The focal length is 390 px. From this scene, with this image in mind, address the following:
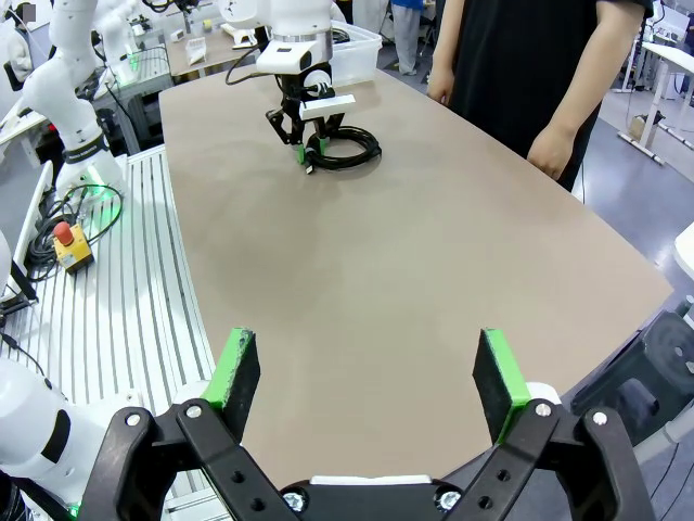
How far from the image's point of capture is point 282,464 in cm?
32.5

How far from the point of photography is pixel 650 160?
233.8cm

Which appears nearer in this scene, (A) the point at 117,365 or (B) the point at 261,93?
(A) the point at 117,365

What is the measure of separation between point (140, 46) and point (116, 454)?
445.4cm

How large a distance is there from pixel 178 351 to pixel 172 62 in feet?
6.489

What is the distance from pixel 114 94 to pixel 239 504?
84.56 inches

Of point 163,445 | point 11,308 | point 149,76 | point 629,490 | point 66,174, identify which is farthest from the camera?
point 149,76

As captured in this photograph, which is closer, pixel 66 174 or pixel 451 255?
pixel 451 255

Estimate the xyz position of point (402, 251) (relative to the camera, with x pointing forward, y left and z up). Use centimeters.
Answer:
(50.6, -7.0, 2.4)

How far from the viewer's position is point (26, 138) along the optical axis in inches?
62.71

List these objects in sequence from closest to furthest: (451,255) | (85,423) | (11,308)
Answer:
(85,423), (451,255), (11,308)

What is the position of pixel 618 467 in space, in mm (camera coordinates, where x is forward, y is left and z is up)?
(68, -63, -46)

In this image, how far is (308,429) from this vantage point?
13.76 inches

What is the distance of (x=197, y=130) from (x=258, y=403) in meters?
0.659

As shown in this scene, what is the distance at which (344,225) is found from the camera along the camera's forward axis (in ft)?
1.785

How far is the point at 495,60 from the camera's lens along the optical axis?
0.737 meters

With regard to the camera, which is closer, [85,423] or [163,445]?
[163,445]

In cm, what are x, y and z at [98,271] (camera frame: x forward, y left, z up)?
(71.4, 53.3, -0.4)

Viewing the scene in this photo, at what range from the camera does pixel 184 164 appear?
0.692 metres

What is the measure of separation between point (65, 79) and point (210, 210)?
0.550m

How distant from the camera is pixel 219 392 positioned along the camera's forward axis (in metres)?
0.105

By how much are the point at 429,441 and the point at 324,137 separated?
1.671 feet

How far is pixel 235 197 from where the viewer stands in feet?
1.987
